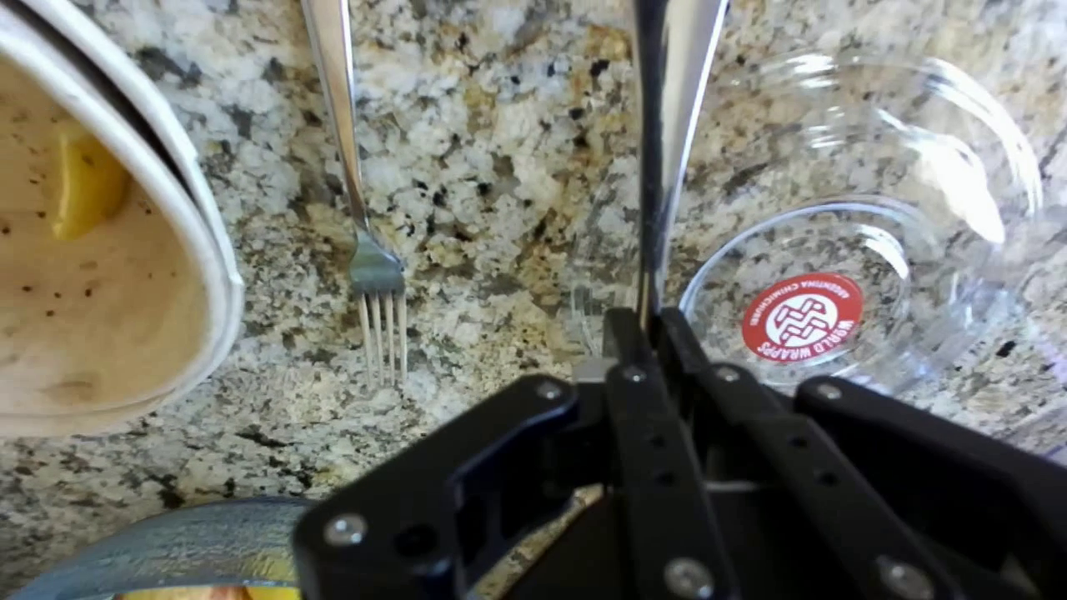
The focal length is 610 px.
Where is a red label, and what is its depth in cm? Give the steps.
Location: (803, 317)
Edge pixels: (743, 337), (863, 297)
Apparent span = sqrt((863 - 743)**2 + (337 - 297)**2) = 126 px
Actual span ~ 5.3 cm
Depth = focal length * actual span / apparent span = 610 * 5.3 / 126 = 25.7 cm
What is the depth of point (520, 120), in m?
0.25
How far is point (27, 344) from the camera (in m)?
0.25
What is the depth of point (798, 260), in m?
0.30
